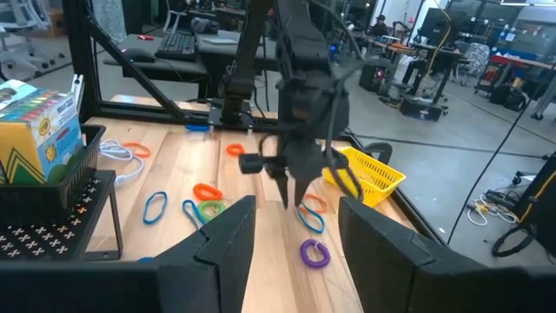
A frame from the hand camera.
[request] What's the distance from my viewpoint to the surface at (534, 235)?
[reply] about 1.822 metres
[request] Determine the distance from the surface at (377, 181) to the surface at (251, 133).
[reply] about 0.358 metres
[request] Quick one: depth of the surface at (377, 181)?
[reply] about 0.654 metres
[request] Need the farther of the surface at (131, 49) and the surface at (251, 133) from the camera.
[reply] the surface at (131, 49)
